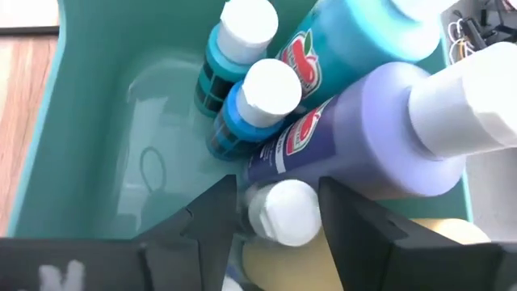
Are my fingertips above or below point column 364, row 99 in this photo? In the photo, the fingertips are below point column 364, row 99.
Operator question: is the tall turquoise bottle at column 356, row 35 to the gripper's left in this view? No.
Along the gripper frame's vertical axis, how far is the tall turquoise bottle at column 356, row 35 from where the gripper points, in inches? Move the gripper 2.4 inches up.
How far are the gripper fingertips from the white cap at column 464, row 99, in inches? Close to 2.7 inches.
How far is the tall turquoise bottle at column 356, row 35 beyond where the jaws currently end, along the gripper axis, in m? About 0.016 meters along the axis.
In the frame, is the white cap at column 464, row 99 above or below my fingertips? The white cap at column 464, row 99 appears above the fingertips in the frame.
